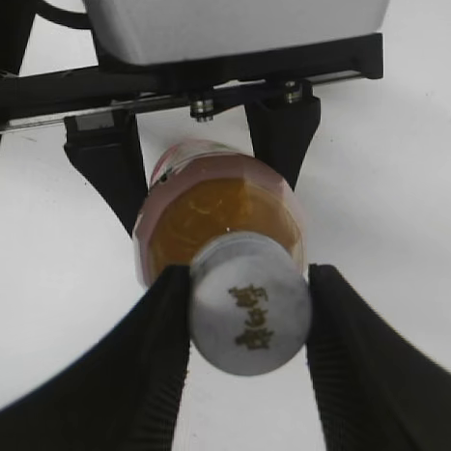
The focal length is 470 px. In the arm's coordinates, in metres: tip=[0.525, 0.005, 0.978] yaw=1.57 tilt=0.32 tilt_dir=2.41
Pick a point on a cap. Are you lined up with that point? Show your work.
Cap: pixel (251, 317)
Going straight down, the gripper lands at: (250, 301)
Gap right in the image ≈ -0.004 m
Gap up in the image ≈ 0.004 m
Image right, in the arm's axes = (cos(yaw), sin(yaw)) = (cos(1.57), sin(1.57)) = (0.001, 1.000)
Image up, in the arm's axes = (-sin(yaw), cos(yaw)) = (-1.000, 0.001)
Move = gap right × image right + gap up × image up = -0.004 × (0.001, 1.000) + 0.004 × (-1.000, 0.001) = (-0.004, -0.004) m
Target = tip + move = (0.525, 0.005) + (-0.004, -0.004) = (0.521, 0.001) m
Length of the move = √((-0.004)² + (-0.004)²) = 0.006 m
Lined up (within 0.02 m)? 0.006 < 0.02, so yes
